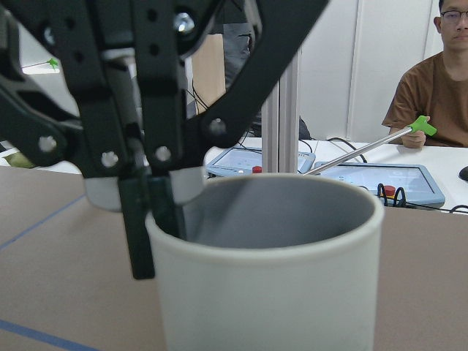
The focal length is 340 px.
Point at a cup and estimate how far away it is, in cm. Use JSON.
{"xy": [273, 270], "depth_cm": 9.3}
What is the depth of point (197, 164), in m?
0.124
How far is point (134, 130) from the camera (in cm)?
12.4
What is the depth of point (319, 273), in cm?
9.5
